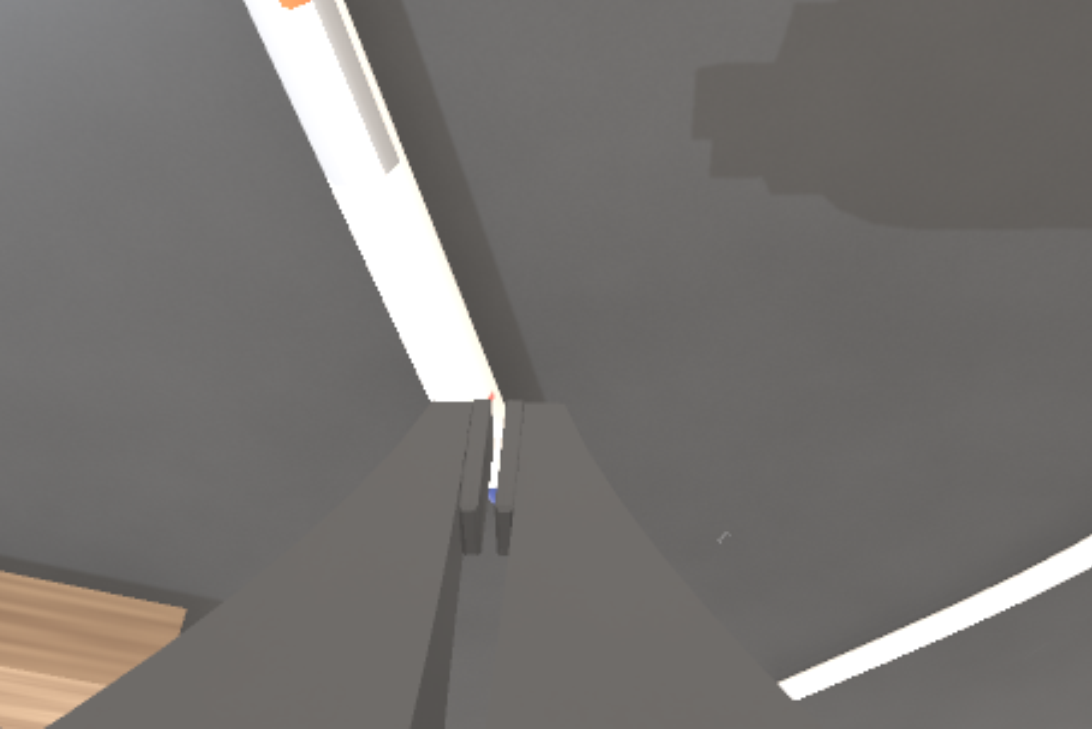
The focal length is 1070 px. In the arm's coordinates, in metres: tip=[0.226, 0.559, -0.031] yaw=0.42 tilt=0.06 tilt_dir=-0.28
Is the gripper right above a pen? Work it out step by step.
Pen: at (333, 87)
Where the gripper would land: (512, 184)
Offset right in the image ≈ -0.021 m
Offset up in the image ≈ 0.024 m
Image right, in the arm's axes = (cos(yaw), sin(yaw)) = (cos(0.42), sin(0.42)) = (0.913, 0.408)
Image up, in the arm's axes = (-sin(yaw), cos(yaw)) = (-0.408, 0.913)
Move = offset right · image right + offset up · image up = -0.021 · (0.913, 0.408) + 0.024 · (-0.408, 0.913) = (-0.029, 0.013) m
Target = tip + move = (0.226, 0.559) + (-0.029, 0.013) = (0.197, 0.572) m
Length of the move = √((-0.029)² + 0.013²) = 0.032 m
Lined up (within 0.02 m)? 0.032 ≥ 0.02, so no
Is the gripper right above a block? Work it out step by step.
Block: at (63, 645)
Where the gripper would land: (512, 184)
Offset right in the image ≈ -0.090 m
Offset up in the image ≈ -0.104 m
Image right, in the arm's axes = (cos(yaw), sin(yaw)) = (cos(0.42), sin(0.42)) = (0.913, 0.408)
Image up, in the arm's axes = (-sin(yaw), cos(yaw)) = (-0.408, 0.913)
Move = offset right · image right + offset up · image up = -0.090 · (0.913, 0.408) + (-0.104) · (-0.408, 0.913) = (-0.040, -0.132) m
Target = tip + move = (0.226, 0.559) + (-0.040, -0.132) = (0.186, 0.427) m
Length of the move = √((-0.040)² + (-0.132)²) = 0.138 m
Lined up (within 0.02 m)? 0.138 ≥ 0.02, so no
